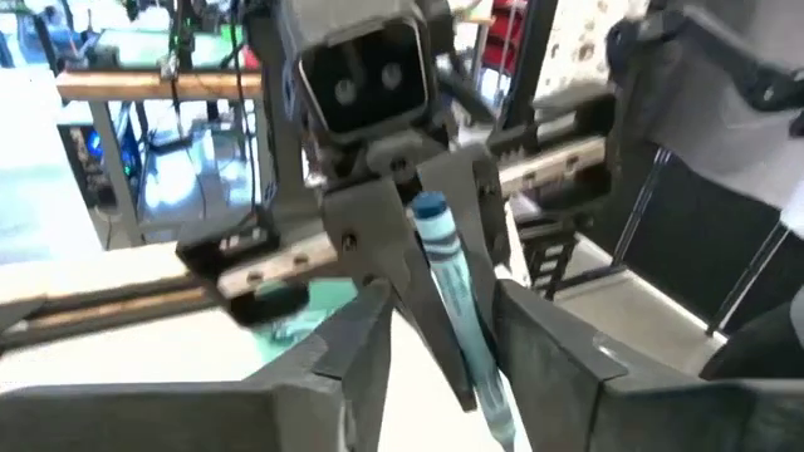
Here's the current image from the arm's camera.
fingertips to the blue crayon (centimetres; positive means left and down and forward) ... (+0.3, -2.4, -0.2)
